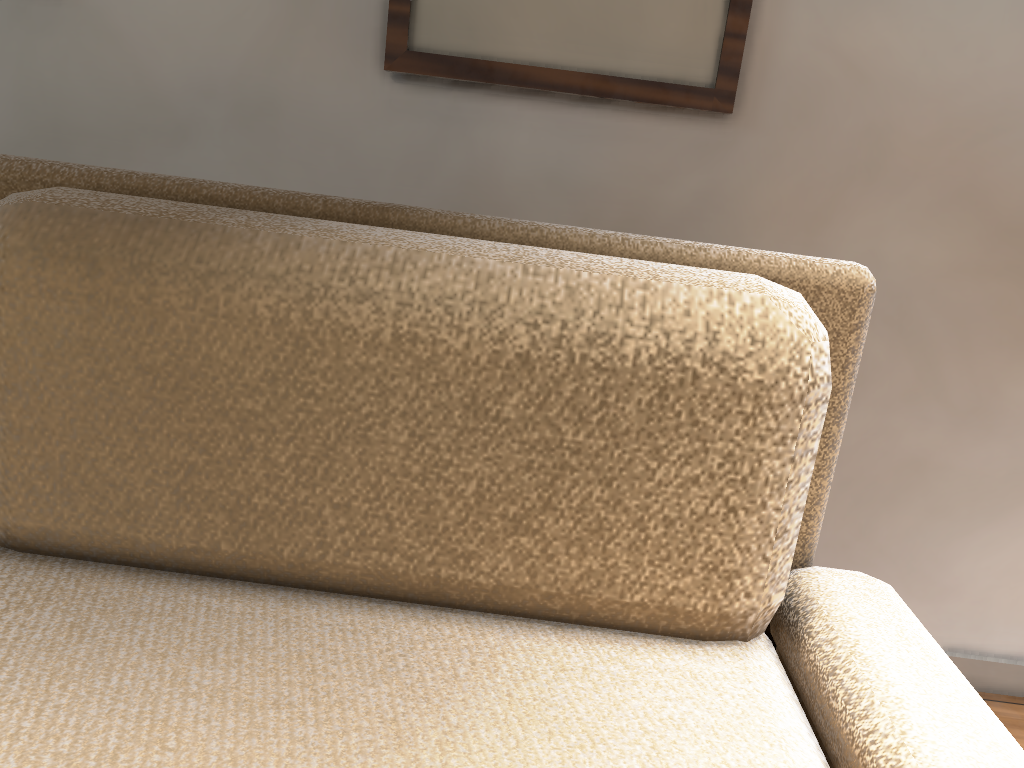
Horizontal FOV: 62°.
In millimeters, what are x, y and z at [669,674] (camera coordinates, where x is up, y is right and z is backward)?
(-315, 171, -919)

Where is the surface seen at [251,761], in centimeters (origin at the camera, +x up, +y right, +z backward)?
(-31.9, -22.0, -71.8)

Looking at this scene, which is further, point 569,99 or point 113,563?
point 569,99

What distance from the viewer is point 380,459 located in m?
0.94

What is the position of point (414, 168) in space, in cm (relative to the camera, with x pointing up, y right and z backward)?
(43.5, -19.7, -171.4)

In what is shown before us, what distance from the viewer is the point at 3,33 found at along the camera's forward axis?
1.68 m

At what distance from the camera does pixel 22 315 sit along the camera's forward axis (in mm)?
913

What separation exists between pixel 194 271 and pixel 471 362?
12.25 inches

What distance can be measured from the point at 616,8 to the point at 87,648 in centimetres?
136.5

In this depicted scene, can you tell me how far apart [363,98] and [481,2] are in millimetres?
295

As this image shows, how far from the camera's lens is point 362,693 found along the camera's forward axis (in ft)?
2.70

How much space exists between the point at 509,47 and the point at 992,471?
4.418 ft

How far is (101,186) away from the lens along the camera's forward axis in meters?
1.08

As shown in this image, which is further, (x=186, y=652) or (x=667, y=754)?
(x=186, y=652)

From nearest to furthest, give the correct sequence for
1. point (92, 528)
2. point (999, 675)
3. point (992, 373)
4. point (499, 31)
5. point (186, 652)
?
1. point (186, 652)
2. point (92, 528)
3. point (499, 31)
4. point (992, 373)
5. point (999, 675)

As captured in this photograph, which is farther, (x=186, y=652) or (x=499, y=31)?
(x=499, y=31)

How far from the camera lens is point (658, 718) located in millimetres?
843

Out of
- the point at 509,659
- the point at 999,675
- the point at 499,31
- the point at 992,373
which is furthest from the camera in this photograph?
the point at 999,675

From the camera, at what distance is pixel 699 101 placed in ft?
5.29

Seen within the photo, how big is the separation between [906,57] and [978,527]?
1.01 m

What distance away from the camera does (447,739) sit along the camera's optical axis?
2.542 ft

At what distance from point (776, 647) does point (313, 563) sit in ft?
2.08

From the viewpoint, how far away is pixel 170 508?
3.162 feet
